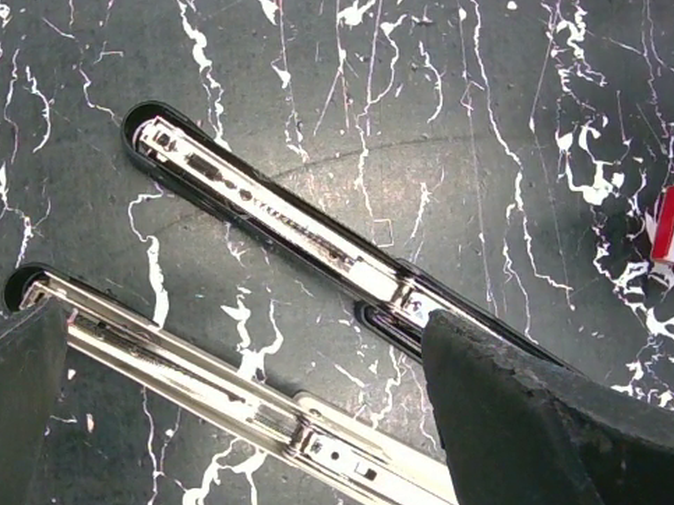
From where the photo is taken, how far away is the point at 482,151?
0.312m

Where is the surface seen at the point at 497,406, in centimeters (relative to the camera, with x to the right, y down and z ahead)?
(2.7, 2.6, 10.9)

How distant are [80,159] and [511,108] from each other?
213 mm

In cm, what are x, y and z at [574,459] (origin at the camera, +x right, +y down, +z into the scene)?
(3.1, 2.7, 8.4)

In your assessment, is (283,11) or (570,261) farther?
(570,261)

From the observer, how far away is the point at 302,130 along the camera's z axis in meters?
0.291

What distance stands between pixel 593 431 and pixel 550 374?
2.4 centimetres

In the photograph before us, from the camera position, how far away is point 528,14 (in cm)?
31.9

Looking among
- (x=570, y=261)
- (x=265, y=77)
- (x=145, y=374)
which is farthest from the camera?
(x=570, y=261)

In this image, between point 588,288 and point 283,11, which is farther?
point 588,288

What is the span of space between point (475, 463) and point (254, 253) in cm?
18.2

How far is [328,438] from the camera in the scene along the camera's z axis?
0.876 ft

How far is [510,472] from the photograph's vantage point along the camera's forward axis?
0.343 ft

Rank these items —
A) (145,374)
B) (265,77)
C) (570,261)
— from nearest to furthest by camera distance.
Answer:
(145,374), (265,77), (570,261)

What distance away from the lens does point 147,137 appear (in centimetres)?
24.8

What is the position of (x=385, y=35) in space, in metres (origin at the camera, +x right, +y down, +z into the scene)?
(0.023, -0.107, 0.301)

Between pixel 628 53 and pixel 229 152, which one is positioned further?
pixel 628 53

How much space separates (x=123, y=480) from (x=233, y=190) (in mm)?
144

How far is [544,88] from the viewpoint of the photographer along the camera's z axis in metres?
0.321

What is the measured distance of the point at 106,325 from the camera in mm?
247

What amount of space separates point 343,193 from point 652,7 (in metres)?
0.191

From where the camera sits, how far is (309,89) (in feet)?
0.958

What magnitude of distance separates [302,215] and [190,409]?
0.096m
